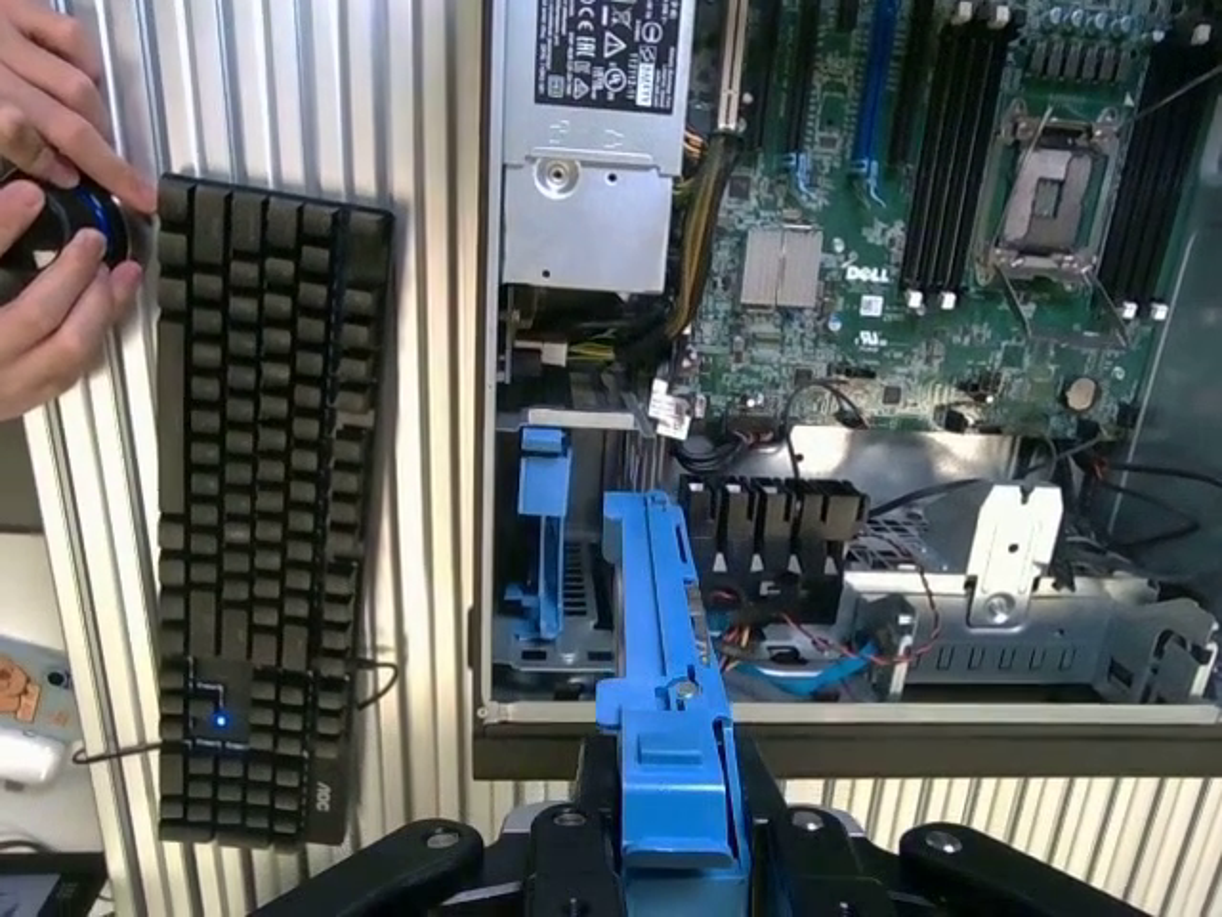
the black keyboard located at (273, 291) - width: 4.8 in
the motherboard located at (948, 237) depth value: 17.5 in
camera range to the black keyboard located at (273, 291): 16.4 in
